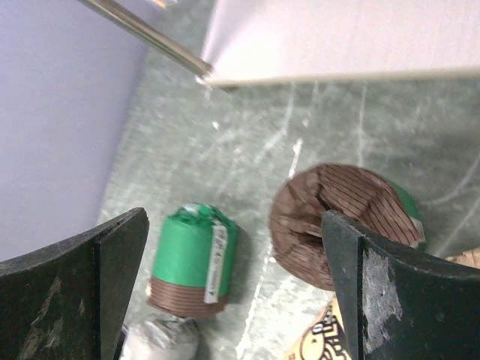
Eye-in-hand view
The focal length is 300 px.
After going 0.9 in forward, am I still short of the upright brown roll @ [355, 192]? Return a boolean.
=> True
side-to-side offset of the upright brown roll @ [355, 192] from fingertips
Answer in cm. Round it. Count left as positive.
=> -9
